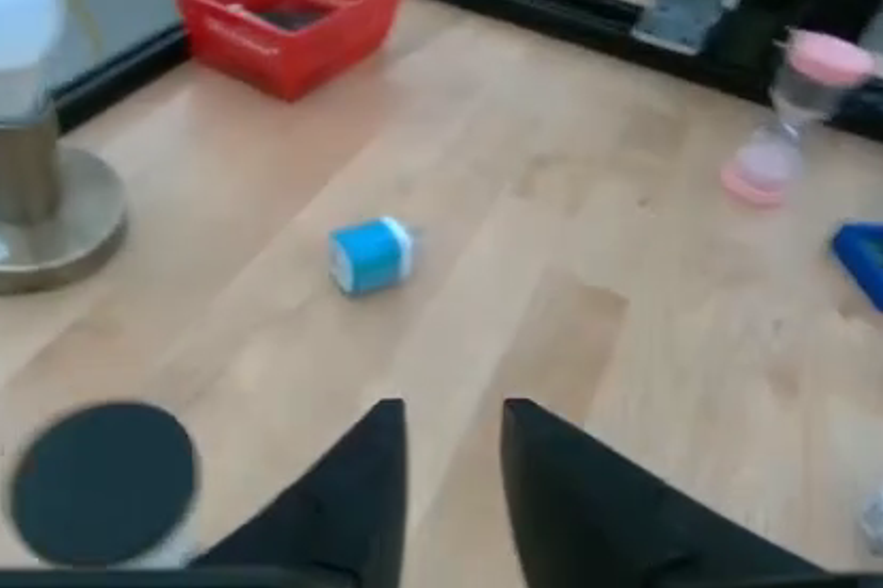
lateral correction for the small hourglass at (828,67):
Right
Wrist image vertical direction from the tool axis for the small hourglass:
Up
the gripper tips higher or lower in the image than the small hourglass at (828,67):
Lower
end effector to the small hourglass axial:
31.4cm
